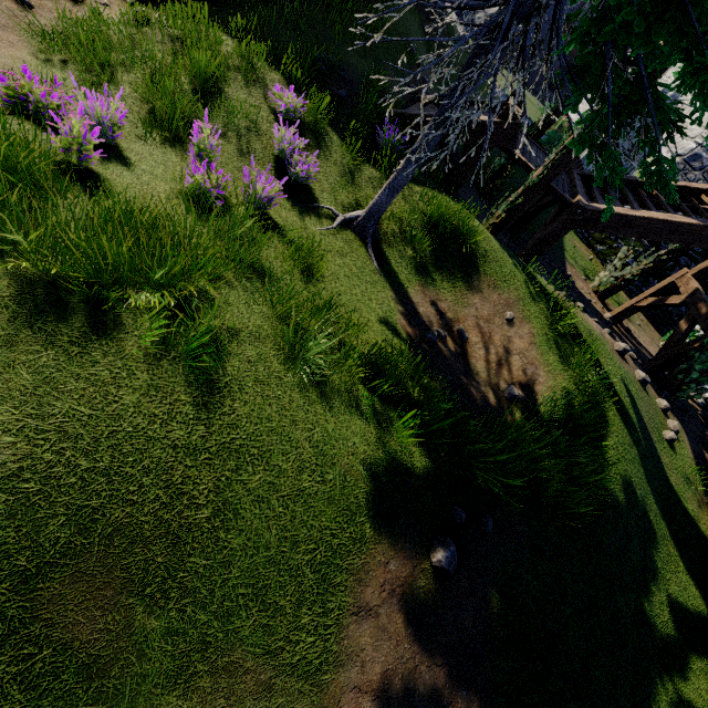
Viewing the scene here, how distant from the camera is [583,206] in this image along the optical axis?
819 cm

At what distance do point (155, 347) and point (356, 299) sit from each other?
123 inches

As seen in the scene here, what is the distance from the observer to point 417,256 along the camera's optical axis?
6.72m

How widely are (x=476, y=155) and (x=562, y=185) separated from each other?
2623mm

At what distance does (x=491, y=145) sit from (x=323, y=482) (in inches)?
331

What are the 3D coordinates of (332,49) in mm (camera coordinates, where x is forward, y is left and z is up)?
(7676, 468, 6608)

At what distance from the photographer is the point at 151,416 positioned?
2881 millimetres

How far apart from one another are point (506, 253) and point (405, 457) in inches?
219

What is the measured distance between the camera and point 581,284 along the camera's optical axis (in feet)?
44.6

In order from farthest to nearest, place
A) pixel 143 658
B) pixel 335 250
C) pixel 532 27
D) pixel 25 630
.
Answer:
1. pixel 532 27
2. pixel 335 250
3. pixel 143 658
4. pixel 25 630

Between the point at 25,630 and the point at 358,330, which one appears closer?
the point at 25,630

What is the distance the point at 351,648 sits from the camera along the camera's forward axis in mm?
3215

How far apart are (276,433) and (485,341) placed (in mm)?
4496

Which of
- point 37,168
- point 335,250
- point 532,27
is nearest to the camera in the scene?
point 37,168

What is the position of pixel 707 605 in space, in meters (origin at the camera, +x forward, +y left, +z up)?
(5.93, -5.92, -4.21)

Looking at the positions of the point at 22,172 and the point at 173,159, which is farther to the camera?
the point at 173,159

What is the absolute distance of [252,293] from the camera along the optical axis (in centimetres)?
396

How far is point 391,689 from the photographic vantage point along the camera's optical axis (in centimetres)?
329

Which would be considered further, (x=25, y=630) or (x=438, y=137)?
(x=438, y=137)

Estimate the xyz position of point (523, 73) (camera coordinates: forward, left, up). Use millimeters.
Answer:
(4418, -2119, 3500)

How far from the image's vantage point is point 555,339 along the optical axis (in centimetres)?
688

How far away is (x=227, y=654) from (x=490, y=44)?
671 cm

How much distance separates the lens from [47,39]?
544 centimetres
